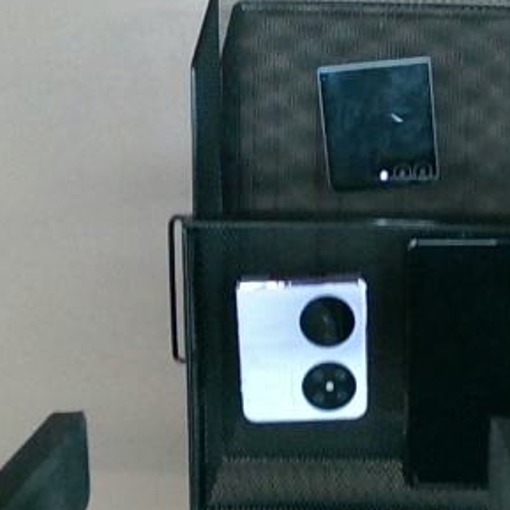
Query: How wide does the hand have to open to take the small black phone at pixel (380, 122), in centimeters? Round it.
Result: Looks like 7 centimeters.
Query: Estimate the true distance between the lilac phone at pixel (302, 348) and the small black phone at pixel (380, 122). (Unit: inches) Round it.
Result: That's roughly 6 inches.
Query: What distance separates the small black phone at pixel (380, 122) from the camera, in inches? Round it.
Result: The camera is 17 inches from the small black phone at pixel (380, 122).
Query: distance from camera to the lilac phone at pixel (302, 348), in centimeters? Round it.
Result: Approximately 39 centimeters.
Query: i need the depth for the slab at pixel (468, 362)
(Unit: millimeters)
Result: I'd estimate 412 millimeters.
